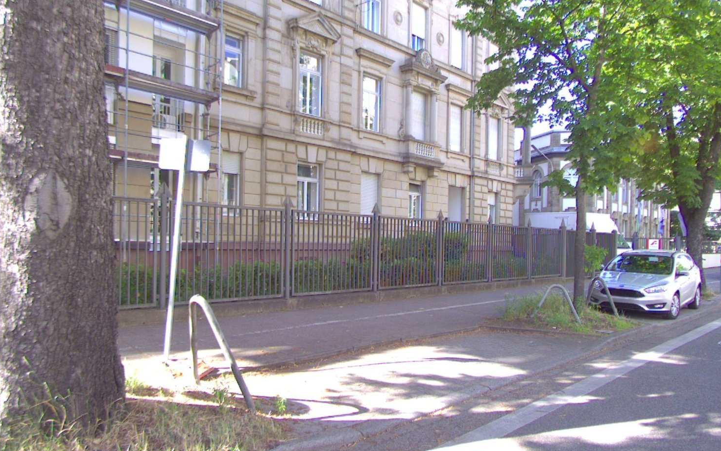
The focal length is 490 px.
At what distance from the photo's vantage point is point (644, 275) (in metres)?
11.2

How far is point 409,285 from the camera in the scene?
1229 cm

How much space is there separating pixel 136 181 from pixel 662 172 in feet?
54.9

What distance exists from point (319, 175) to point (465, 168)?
9.10m

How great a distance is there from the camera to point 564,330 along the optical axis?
8.49 m

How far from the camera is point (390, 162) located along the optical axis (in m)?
20.6

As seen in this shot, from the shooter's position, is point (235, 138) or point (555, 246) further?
point (555, 246)

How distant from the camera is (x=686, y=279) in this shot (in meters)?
11.6

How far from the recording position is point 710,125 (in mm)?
15846

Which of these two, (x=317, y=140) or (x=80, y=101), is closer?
(x=80, y=101)

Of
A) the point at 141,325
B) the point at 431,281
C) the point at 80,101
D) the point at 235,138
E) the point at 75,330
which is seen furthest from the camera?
the point at 235,138

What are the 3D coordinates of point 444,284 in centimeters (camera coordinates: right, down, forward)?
(230, 154, 1334)

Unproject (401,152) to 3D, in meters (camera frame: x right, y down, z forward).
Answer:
(1.75, -3.00, 20.95)

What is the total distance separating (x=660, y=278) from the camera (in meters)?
11.1

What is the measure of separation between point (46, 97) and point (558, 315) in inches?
337

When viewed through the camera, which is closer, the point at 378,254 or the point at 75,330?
the point at 75,330

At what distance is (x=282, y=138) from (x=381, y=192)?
532cm

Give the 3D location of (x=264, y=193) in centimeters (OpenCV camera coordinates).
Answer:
(-319, -103, 1609)

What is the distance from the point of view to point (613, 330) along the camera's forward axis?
28.2ft

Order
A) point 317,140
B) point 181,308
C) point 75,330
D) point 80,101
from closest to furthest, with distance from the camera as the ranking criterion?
point 80,101, point 75,330, point 181,308, point 317,140

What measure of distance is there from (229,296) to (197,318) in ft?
2.68

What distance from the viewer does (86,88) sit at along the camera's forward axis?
3090 mm

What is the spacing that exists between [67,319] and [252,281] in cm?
366
